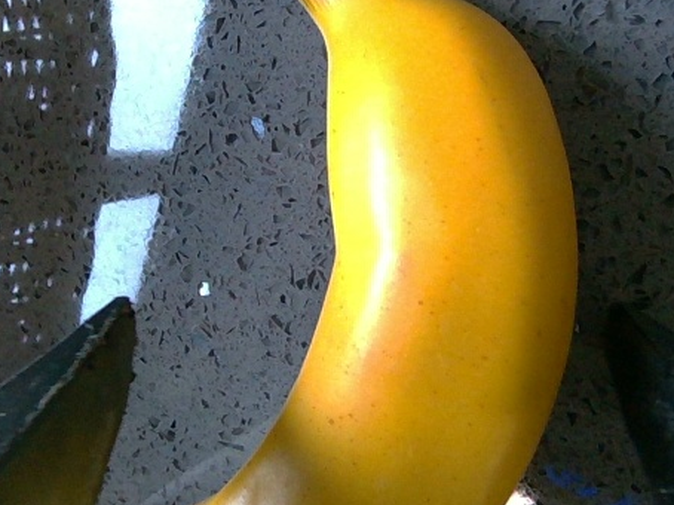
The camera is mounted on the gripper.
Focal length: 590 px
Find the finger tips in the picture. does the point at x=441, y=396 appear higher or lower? Lower.
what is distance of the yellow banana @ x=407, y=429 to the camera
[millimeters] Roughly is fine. 76 mm.
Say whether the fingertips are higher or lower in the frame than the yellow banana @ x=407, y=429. Higher.
